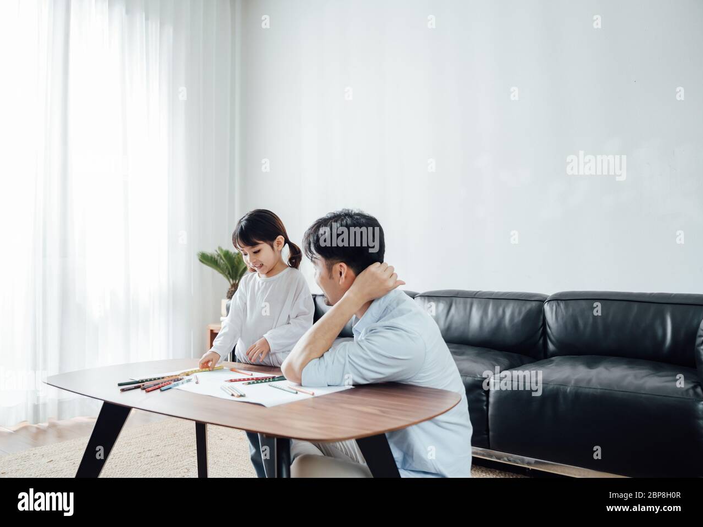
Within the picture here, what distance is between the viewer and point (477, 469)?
2.47 meters

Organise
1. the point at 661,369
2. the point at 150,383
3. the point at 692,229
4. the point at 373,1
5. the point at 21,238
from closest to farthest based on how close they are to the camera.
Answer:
the point at 150,383 → the point at 661,369 → the point at 692,229 → the point at 21,238 → the point at 373,1

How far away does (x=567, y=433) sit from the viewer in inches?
82.1

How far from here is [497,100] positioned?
10.9 ft

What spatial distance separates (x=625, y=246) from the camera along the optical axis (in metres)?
2.88

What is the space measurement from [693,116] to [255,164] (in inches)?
129

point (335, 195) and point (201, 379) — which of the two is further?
point (335, 195)

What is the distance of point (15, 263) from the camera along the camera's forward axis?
125 inches

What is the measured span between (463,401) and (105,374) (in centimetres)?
103

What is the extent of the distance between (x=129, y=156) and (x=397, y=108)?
6.32 feet

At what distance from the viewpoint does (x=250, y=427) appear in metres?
0.99

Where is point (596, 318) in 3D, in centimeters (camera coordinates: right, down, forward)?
(119, 27, 262)

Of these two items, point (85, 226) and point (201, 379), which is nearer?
point (201, 379)

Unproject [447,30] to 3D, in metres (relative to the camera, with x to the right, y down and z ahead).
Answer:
(0.63, -1.53, 3.55)

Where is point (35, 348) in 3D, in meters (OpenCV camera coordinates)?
(-1.90, 0.51, 3.22)

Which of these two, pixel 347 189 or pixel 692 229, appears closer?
pixel 692 229

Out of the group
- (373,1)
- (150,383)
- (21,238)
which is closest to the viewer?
(150,383)

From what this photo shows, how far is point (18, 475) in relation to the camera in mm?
2357

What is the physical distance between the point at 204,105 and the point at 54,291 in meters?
1.93

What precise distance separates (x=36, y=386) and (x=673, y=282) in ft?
11.9

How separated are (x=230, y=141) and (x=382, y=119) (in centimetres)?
155

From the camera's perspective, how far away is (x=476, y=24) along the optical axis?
3.42m

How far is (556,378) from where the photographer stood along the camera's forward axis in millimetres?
2171
